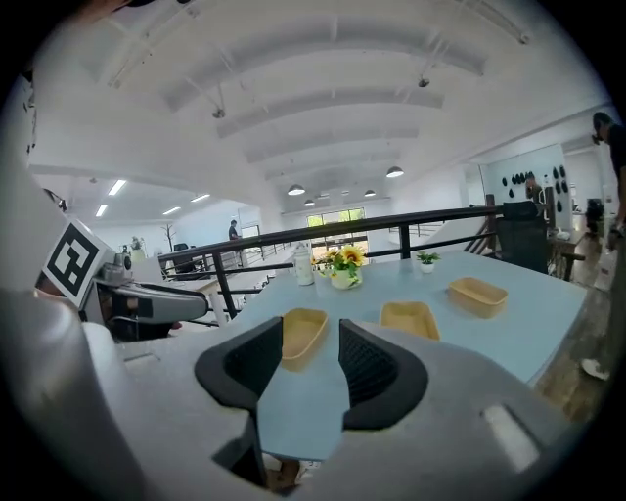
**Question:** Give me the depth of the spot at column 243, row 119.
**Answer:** I'd estimate 2.584 meters.

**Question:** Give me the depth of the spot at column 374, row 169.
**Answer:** I'd estimate 5.125 meters.

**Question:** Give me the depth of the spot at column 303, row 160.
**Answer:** I'd estimate 4.529 meters.

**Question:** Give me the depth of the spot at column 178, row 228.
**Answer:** I'd estimate 5.059 meters.

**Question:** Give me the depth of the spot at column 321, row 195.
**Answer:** I'd estimate 6.397 meters.

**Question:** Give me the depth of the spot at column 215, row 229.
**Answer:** I'd estimate 5.367 meters.

